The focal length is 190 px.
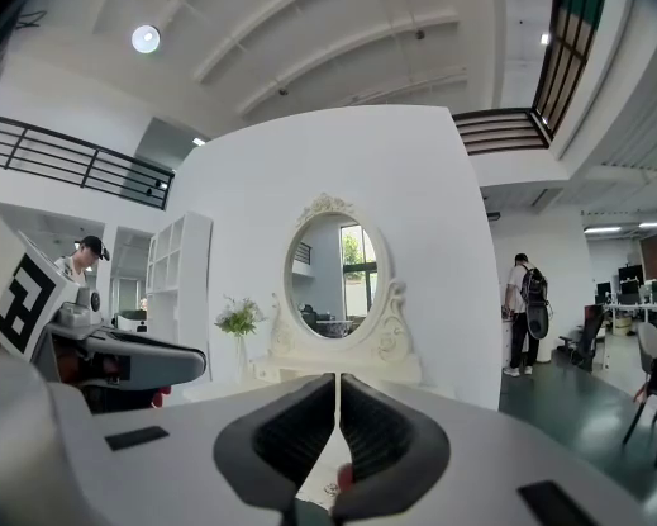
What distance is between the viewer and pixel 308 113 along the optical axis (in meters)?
1.248

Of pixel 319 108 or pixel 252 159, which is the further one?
pixel 319 108

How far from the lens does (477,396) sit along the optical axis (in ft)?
1.583

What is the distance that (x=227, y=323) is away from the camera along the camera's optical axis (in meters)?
0.769

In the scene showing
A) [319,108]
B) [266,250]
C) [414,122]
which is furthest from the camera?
[319,108]

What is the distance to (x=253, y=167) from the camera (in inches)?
56.09

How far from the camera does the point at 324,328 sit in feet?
2.705

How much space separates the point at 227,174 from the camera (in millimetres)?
1657

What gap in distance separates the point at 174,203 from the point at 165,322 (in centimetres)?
183.7

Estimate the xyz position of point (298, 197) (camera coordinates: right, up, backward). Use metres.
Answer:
(-0.176, 0.379, -1.082)

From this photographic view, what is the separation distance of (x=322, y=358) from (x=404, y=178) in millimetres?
867

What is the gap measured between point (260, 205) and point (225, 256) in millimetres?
475

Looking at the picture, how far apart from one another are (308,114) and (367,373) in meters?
1.643

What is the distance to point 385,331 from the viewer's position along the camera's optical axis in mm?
670

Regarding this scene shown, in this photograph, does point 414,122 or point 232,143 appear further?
point 232,143

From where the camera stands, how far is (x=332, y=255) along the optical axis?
0.883 m

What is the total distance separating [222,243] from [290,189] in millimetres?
754

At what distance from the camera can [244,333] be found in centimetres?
79.9

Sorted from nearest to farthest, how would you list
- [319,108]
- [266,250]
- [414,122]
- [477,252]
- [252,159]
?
1. [477,252]
2. [414,122]
3. [266,250]
4. [252,159]
5. [319,108]

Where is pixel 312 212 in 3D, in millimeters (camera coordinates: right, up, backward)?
(-80, 245, -917)

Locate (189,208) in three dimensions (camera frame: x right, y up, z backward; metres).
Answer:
(-1.672, 0.678, -2.033)

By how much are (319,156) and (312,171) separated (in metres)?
0.106

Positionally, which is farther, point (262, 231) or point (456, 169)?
point (262, 231)
